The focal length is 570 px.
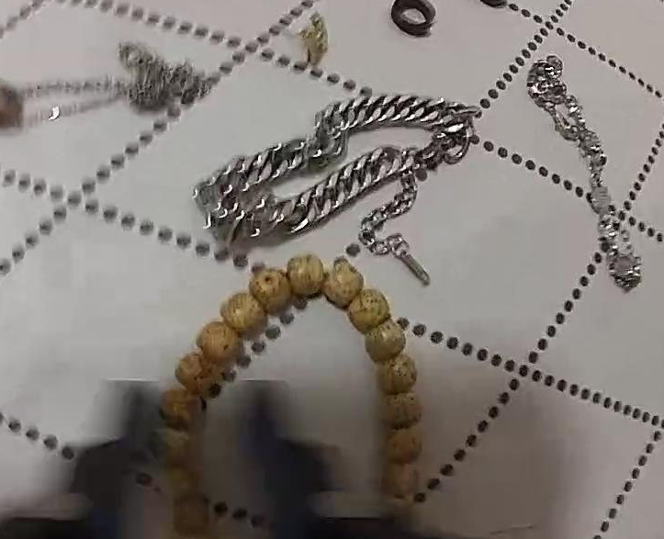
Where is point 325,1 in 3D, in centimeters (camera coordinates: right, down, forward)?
(0.1, -7.9, 15.5)

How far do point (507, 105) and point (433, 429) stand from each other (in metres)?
0.096

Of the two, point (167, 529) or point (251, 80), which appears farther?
point (251, 80)

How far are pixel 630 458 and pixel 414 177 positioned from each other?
11.0 cm

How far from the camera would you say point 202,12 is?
14.5 centimetres

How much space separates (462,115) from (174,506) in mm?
128

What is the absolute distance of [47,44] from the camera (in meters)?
0.133

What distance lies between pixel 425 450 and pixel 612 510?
0.073 m

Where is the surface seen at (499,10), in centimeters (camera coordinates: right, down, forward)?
(6.0, -8.4, 17.0)

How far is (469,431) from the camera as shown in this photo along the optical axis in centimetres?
14.1

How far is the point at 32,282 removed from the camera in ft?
0.399

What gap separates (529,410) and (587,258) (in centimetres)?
4.8

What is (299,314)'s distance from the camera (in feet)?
0.445

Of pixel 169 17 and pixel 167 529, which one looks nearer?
pixel 167 529

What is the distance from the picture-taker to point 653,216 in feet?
0.558

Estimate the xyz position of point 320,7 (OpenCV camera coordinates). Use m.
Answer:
(-0.001, -0.076, 0.154)

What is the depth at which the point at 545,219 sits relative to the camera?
158 mm

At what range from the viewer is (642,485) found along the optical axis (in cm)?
15.2

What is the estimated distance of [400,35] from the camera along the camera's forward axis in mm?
158

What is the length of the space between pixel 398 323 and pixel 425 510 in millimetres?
49

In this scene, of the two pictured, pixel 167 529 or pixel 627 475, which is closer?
pixel 167 529
